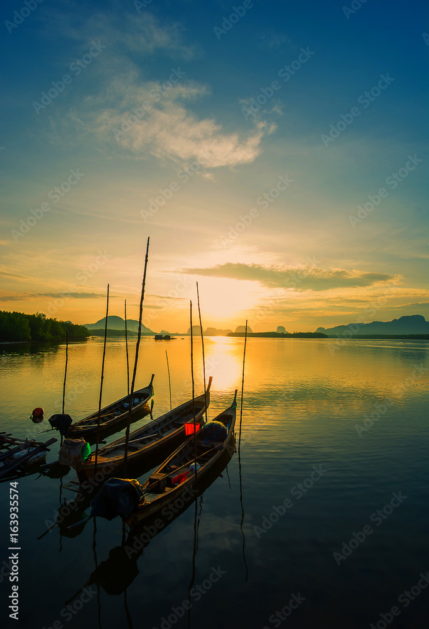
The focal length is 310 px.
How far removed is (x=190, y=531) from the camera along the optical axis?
11969 millimetres

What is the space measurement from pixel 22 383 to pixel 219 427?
104ft

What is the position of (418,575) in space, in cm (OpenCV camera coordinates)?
(628, 803, 964)

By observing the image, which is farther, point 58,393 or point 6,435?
point 58,393

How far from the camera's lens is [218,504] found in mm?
13789

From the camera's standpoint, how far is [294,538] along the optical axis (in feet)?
37.4

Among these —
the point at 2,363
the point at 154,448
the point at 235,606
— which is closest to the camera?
the point at 235,606

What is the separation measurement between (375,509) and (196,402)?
51.2 feet

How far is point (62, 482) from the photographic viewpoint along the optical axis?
609 inches

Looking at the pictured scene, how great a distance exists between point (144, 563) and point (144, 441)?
28.8 ft

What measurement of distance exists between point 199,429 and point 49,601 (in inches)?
458

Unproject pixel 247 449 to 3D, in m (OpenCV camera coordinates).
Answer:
(2.12, 8.58, 19.95)

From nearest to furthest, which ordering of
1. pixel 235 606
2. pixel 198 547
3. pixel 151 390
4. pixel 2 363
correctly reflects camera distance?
pixel 235 606 < pixel 198 547 < pixel 151 390 < pixel 2 363

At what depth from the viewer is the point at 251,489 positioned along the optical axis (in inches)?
591

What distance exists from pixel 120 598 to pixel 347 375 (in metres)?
50.5

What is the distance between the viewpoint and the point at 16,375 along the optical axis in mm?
44281

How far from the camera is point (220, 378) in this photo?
171 feet

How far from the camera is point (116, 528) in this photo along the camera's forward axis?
1205 centimetres

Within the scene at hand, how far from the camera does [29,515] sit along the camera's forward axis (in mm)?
12578

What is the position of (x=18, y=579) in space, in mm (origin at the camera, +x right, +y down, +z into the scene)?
(-5855, 7911, 9367)

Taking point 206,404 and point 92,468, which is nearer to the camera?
point 92,468

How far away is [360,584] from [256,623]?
3.48 m
